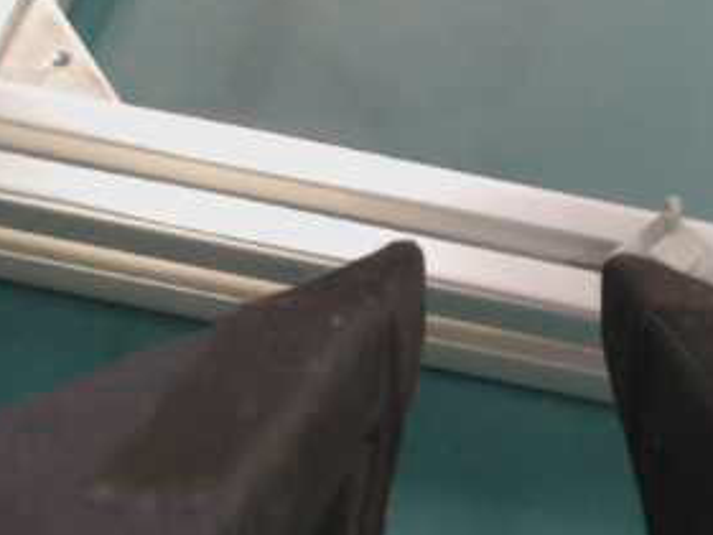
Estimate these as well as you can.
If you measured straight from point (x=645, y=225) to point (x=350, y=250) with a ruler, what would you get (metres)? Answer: 0.061 m
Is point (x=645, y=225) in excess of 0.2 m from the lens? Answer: yes
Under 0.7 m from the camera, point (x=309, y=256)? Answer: yes
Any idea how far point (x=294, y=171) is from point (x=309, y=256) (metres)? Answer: 0.021 m
